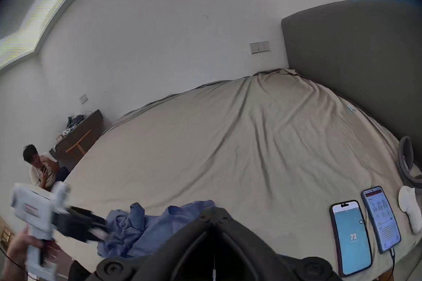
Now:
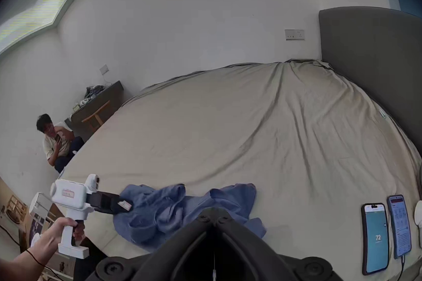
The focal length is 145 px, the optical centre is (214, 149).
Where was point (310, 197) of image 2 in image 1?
[269, 206]
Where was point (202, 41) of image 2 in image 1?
[172, 65]
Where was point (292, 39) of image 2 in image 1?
[258, 52]
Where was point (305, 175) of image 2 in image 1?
[264, 185]
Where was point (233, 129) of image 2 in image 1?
[197, 150]
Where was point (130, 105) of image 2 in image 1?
[109, 133]
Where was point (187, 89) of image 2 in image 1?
[160, 114]
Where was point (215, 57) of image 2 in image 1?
[186, 79]
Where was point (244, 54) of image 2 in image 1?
[213, 74]
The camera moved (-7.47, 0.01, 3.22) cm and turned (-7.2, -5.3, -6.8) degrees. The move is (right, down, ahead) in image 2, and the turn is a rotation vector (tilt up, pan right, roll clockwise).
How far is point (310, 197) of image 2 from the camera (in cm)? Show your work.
Match in image 1: (269, 206)
Lens distortion: too large to triangulate
Depth by eye: about 26.6 cm
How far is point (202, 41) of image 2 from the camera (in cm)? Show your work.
Match in image 1: (172, 65)
Lens distortion: too large to triangulate
Depth by eye: about 109.1 cm
